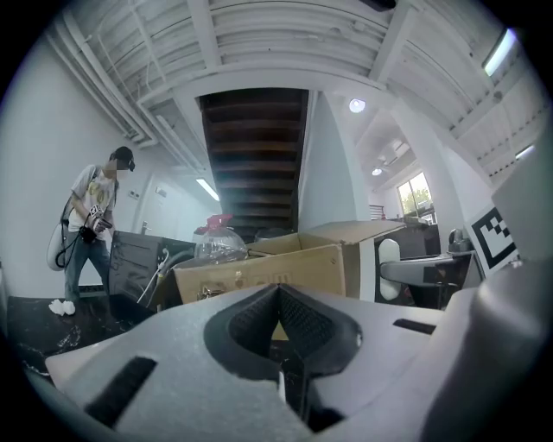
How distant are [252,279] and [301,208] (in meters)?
2.057

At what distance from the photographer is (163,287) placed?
1.131 feet

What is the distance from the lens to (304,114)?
129.4 cm

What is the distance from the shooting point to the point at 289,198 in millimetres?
2224

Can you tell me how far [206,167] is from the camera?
2.480m

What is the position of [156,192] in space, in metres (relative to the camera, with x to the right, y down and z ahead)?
(-2.363, -0.505, 2.023)

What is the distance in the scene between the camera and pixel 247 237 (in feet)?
8.910

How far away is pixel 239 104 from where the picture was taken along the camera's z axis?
1223 millimetres

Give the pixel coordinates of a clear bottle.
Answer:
[220,243]

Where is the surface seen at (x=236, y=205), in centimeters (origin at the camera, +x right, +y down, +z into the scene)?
(-74.4, -23.4, 236.7)

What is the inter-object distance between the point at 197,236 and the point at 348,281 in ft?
4.870

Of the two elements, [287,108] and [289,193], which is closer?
[287,108]

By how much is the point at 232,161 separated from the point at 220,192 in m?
0.572

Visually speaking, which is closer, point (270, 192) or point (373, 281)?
point (373, 281)

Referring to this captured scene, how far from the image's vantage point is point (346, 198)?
2.508 ft

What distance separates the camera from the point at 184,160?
1987 mm

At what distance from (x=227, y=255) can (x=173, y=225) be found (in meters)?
2.952

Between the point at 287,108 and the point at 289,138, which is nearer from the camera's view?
the point at 287,108
